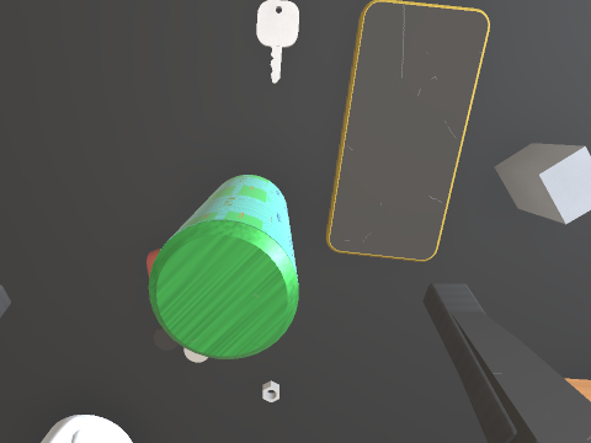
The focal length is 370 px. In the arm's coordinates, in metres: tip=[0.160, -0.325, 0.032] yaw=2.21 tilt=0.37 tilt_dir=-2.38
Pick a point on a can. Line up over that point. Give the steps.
Can: pixel (229, 273)
Where the gripper would land: (230, 257)
Offset right in the picture ≈ -0.001 m
Offset up in the picture ≈ -0.006 m
Picture right, in the arm's axes = (cos(yaw), sin(yaw)) = (cos(2.21), sin(2.21)) = (-0.597, 0.803)
Picture up, in the arm's axes = (-sin(yaw), cos(yaw)) = (-0.803, -0.597)
Move = offset right × picture right + offset up × picture up = -0.001 × (-0.597, 0.803) + (-0.006) × (-0.803, -0.597) = (0.005, 0.003) m
Target = tip + move = (0.160, -0.325) + (0.005, 0.003) = (0.165, -0.322) m
Distance to move = √(0.005² + 0.003²) = 0.006 m
Lined up to begin with (within 0.02 m)? 0.006 < 0.02, so yes
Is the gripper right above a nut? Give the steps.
Nut: pixel (271, 395)
Where the gripper would land: (230, 257)
Offset right in the picture ≈ 0.013 m
Offset up in the picture ≈ -0.162 m
Picture right, in the arm's axes = (cos(yaw), sin(yaw)) = (cos(2.21), sin(2.21)) = (-0.597, 0.803)
Picture up, in the arm's axes = (-sin(yaw), cos(yaw)) = (-0.803, -0.597)
Move = offset right × picture right + offset up × picture up = 0.013 × (-0.597, 0.803) + (-0.162) × (-0.803, -0.597) = (0.122, 0.107) m
Target = tip + move = (0.160, -0.325) + (0.122, 0.107) = (0.282, -0.218) m
Distance to move = √(0.122² + 0.107²) = 0.162 m
Lined up (within 0.02 m)? 0.162 ≥ 0.02, so no
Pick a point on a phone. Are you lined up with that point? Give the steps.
Phone: pixel (404, 127)
Where the gripper would land: (230, 257)
Offset right in the picture ≈ 0.096 m
Offset up in the picture ≈ 0.042 m
Picture right, in the arm's axes = (cos(yaw), sin(yaw)) = (cos(2.21), sin(2.21)) = (-0.597, 0.803)
Picture up, in the arm's axes = (-sin(yaw), cos(yaw)) = (-0.803, -0.597)
Move = offset right × picture right + offset up × picture up = 0.096 × (-0.597, 0.803) + 0.042 × (-0.803, -0.597) = (-0.091, 0.052) m
Target = tip + move = (0.160, -0.325) + (-0.091, 0.052) = (0.069, -0.273) m
Distance to move = √((-0.091)² + 0.052²) = 0.105 m
Lined up (within 0.02 m)? 0.105 ≥ 0.02, so no
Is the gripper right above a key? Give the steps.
Key: pixel (277, 30)
Where the gripper would land: (230, 257)
Offset right in the picture ≈ 0.015 m
Offset up in the picture ≈ 0.099 m
Picture right, in the arm's axes = (cos(yaw), sin(yaw)) = (cos(2.21), sin(2.21)) = (-0.597, 0.803)
Picture up, in the arm's axes = (-sin(yaw), cos(yaw)) = (-0.803, -0.597)
Move = offset right × picture right + offset up × picture up = 0.015 × (-0.597, 0.803) + 0.099 × (-0.803, -0.597) = (-0.088, -0.047) m
Target = tip + move = (0.160, -0.325) + (-0.088, -0.047) = (0.072, -0.372) m
Distance to move = √((-0.088)² + (-0.047)²) = 0.100 m
Lined up (within 0.02 m)? 0.100 ≥ 0.02, so no
